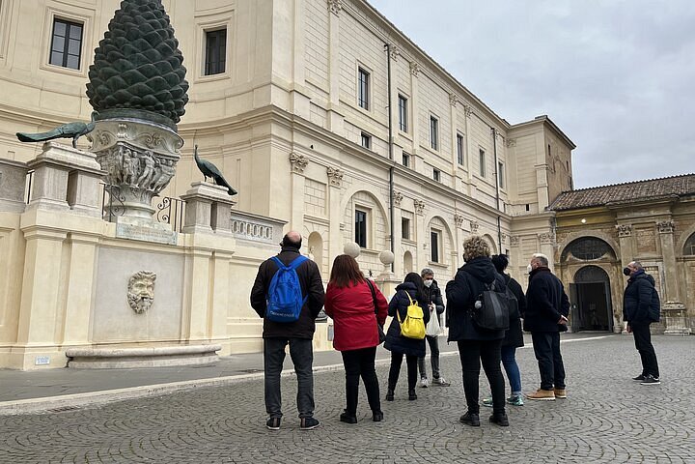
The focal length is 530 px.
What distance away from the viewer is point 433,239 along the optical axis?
31.2 metres

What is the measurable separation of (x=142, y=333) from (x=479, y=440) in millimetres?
7649

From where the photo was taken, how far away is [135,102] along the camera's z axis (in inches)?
420

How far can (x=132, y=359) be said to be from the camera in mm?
9398

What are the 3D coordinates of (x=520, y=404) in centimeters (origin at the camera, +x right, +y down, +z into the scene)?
(205, 204, 630)

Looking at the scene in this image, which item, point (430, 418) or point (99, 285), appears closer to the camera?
point (430, 418)

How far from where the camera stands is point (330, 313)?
5.65m

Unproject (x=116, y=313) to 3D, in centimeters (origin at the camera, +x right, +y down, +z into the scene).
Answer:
(-432, 152, 996)

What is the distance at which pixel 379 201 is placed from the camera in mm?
25781

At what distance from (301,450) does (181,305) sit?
24.7 feet

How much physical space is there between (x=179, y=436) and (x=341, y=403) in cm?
226

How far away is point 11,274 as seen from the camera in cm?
906

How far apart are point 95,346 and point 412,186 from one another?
69.5 ft

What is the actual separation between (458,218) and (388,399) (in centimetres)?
2703

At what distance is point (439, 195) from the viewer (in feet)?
102

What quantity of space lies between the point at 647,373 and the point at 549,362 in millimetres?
2670

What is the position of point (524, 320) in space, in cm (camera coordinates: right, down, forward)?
(232, 116, 698)

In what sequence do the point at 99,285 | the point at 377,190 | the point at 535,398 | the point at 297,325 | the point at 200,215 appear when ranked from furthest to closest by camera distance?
the point at 377,190
the point at 200,215
the point at 99,285
the point at 535,398
the point at 297,325

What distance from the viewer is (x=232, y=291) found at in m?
13.0

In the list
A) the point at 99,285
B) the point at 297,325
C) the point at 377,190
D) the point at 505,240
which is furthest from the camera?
the point at 505,240

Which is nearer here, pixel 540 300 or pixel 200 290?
pixel 540 300

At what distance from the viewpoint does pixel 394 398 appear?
680 cm
